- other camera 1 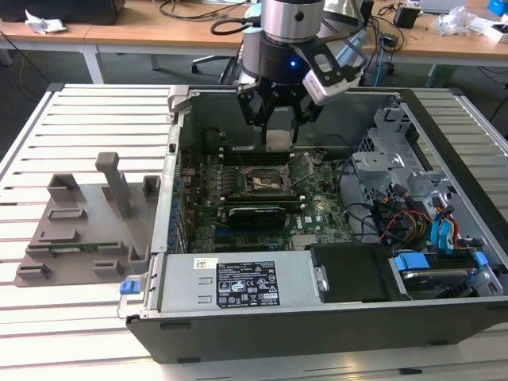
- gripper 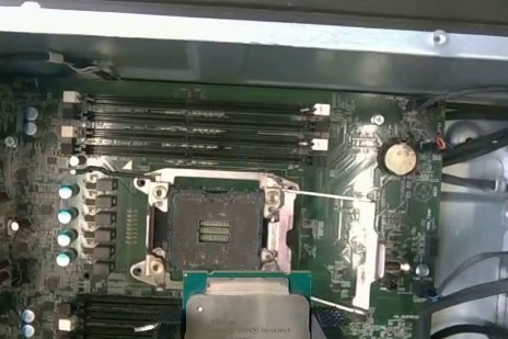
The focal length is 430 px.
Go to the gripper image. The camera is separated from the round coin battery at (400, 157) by 270 mm.
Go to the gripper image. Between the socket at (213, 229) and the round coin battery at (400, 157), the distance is 126 mm.
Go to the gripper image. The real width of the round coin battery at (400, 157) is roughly 24 mm.
